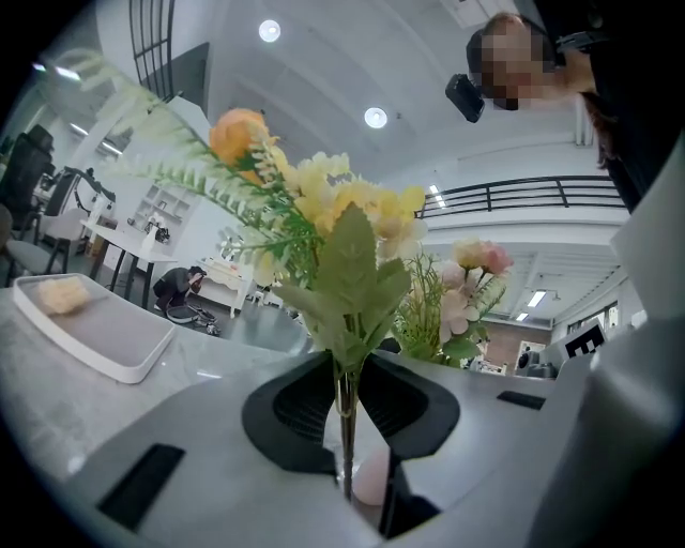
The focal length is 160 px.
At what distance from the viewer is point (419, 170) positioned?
3.969m

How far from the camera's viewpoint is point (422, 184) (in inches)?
170.71

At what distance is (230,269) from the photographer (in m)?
2.439

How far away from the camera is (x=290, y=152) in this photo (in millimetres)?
4875

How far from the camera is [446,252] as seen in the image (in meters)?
2.364

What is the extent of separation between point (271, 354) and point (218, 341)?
0.148 m

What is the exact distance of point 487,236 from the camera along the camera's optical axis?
1713mm

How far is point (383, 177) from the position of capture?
4690 mm

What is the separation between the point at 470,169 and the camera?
2711 mm

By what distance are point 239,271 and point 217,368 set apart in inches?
110.29

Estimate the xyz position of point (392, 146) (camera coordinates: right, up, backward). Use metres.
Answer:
(1.318, 3.482, -3.696)

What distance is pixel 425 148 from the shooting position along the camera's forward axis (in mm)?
3308

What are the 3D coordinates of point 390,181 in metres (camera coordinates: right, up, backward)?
(1.478, 2.940, -4.726)

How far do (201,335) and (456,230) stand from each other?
278.4cm

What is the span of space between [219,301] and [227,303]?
14.3 cm

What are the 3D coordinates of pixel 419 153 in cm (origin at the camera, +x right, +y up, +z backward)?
(199.4, 317.7, -352.6)
